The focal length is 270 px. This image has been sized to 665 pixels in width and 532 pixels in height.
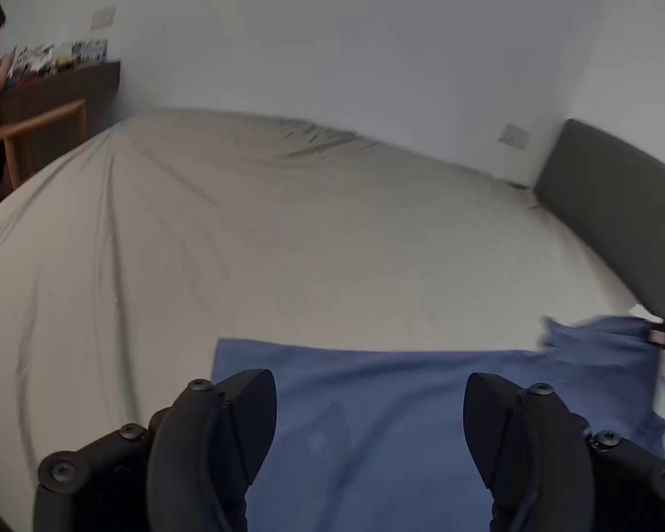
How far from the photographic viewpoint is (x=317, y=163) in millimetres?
756

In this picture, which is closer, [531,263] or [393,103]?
[531,263]

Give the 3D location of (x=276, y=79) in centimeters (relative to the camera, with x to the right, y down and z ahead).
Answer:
(-26.0, -76.7, 97.0)

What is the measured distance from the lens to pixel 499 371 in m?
0.323

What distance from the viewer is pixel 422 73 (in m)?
0.927

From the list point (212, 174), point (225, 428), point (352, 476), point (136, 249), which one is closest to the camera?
point (225, 428)

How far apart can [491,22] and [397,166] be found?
0.843 metres

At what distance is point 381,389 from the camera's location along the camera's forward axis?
0.909 feet

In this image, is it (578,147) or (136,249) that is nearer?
(136,249)

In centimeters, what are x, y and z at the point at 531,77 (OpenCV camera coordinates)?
(91.4, -90.2, 85.2)

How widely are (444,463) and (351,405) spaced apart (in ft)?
0.381

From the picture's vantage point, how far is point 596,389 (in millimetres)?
286

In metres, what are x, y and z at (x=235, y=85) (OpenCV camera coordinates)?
(-0.444, -0.759, 0.977)

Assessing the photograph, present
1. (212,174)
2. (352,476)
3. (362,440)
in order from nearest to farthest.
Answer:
1. (352,476)
2. (362,440)
3. (212,174)

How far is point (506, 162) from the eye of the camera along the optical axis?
1158mm

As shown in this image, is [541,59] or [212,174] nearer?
[212,174]

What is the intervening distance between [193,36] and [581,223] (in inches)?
74.92

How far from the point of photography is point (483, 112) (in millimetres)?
1009

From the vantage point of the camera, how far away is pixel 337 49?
883mm

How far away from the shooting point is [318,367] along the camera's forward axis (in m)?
0.289

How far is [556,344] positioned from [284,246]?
511mm

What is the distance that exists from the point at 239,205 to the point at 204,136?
0.456 meters

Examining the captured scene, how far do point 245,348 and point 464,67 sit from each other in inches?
51.03
